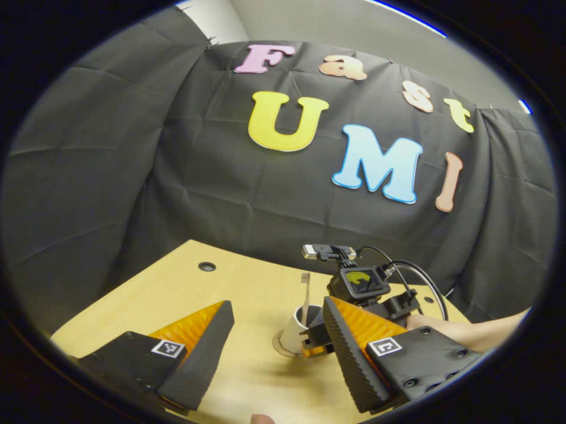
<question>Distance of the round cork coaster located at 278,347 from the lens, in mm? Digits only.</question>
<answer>316</answer>
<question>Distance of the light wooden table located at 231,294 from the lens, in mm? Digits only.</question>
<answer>488</answer>
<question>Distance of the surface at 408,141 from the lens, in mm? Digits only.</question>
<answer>734</answer>
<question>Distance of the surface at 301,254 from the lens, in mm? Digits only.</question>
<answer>849</answer>
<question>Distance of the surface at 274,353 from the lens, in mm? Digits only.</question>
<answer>296</answer>
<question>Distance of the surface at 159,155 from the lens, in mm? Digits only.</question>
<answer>796</answer>
